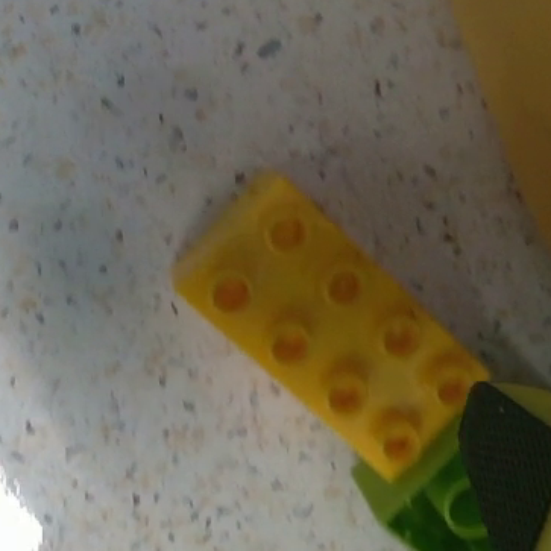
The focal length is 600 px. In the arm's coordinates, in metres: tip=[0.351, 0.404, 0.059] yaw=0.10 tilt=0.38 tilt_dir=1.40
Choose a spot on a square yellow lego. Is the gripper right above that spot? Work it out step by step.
Square yellow lego: at (275, 277)
Spot straight below the gripper: (175, 324)
Error right in the image ≈ 0.019 m
Error up in the image ≈ 0.015 m
Image right, in the arm's axes = (cos(yaw), sin(yaw)) = (cos(0.10), sin(0.10)) = (0.995, 0.100)
Image up, in the arm's axes = (-sin(yaw), cos(yaw)) = (-0.100, 0.995)
Move = error right * image right + error up * image up = 0.019 * (0.995, 0.100) + 0.015 * (-0.100, 0.995) = (0.017, 0.017) m
Target = tip + move = (0.351, 0.404) + (0.017, 0.017) = (0.368, 0.421) m
Distance to move = sqrt(0.017^2 + 0.017^2) = 0.024 m
Lined up (within 0.02 m)? 0.024 >= 0.02, so no
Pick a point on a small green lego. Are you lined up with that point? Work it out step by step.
Small green lego: at (431, 509)
Spot straight below the gripper: (175, 324)
Error right in the image ≈ 0.054 m
Error up in the image ≈ -0.037 m
Image right, in the arm's axes = (cos(yaw), sin(yaw)) = (cos(0.10), sin(0.10)) = (0.995, 0.100)
Image up, in the arm's axes = (-sin(yaw), cos(yaw)) = (-0.100, 0.995)
Move = error right * image right + error up * image up = 0.054 * (0.995, 0.100) + (-0.037) * (-0.100, 0.995) = (0.057, -0.031) m
Target = tip + move = (0.351, 0.404) + (0.057, -0.031) = (0.408, 0.373) m
Distance to move = sqrt(0.057^2 + (-0.031)^2) = 0.065 m
Lined up (within 0.02 m)? 0.065 >= 0.02, so no
